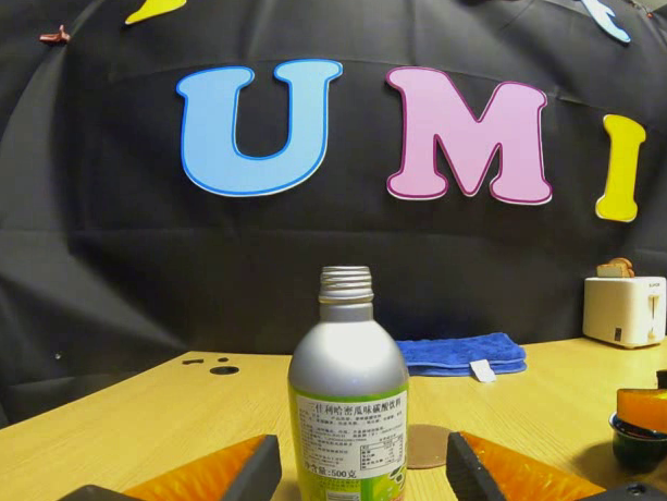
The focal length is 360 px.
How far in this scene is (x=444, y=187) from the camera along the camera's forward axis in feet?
1.969

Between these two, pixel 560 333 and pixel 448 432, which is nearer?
pixel 448 432

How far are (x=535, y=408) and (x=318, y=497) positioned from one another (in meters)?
0.321

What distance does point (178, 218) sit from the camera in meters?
0.608

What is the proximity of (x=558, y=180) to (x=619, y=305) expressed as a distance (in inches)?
12.71

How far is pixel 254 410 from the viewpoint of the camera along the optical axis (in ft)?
1.283

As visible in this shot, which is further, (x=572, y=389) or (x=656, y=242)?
(x=656, y=242)

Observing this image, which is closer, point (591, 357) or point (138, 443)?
point (138, 443)

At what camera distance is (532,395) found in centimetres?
36.9

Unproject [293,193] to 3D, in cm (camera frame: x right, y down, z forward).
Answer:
(-7.2, -11.6, 60.8)

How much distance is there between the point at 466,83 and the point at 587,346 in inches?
26.16

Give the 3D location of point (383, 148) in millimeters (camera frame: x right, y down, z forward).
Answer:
(87, -211, 601)

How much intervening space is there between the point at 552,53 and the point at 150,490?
1.004 m

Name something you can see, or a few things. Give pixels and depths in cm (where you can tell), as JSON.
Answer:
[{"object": "wooden table", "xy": [146, 425], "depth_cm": 31.8}, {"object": "water bottle", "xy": [348, 425]}]

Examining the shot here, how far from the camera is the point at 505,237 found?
0.616 metres

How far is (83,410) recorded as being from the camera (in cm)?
33.0

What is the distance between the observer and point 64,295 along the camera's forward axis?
547 millimetres

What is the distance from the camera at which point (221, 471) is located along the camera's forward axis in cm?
10.5
